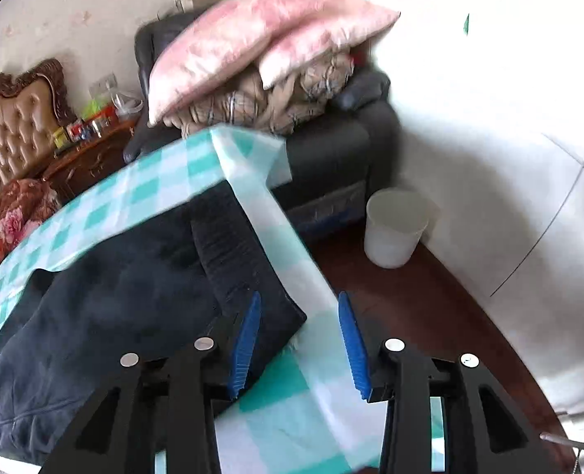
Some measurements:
Find the distance between the surface at <478, 218> and the camera. 664 mm
Does the camera see the surface at <277, 30> from a shorter distance than the surface at <445, 114>? yes
Give me the range from the camera to the surface at <348, 435>. 142 mm
Taking 1000 mm as the threshold, is the surface at <461, 219> beyond it from the camera? no
